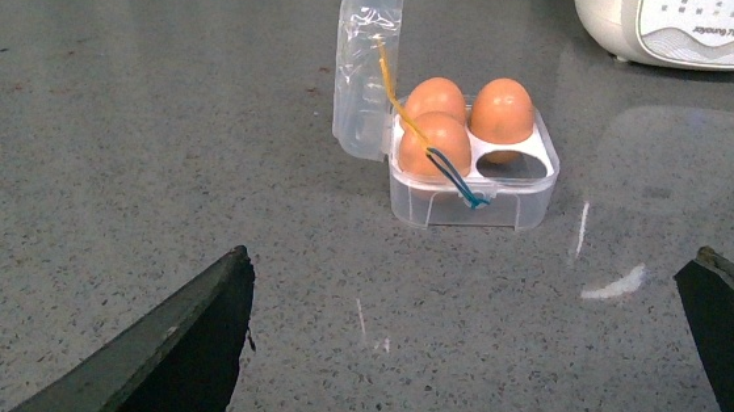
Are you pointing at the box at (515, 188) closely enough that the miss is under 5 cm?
no
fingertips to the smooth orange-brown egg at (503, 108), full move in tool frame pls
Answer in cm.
In the end effector's own frame, reaching the smooth orange-brown egg at (503, 108) takes a move of 4.3 cm right, 6.6 cm down and 21.7 cm forward.
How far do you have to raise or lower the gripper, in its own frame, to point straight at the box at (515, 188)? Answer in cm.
For the arm to point straight at the box at (515, 188), its up/down shift in the gripper's own frame is 9.0 cm down.
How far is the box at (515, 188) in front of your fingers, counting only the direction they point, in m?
0.164 m forward.
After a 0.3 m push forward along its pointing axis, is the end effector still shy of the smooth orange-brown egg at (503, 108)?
no
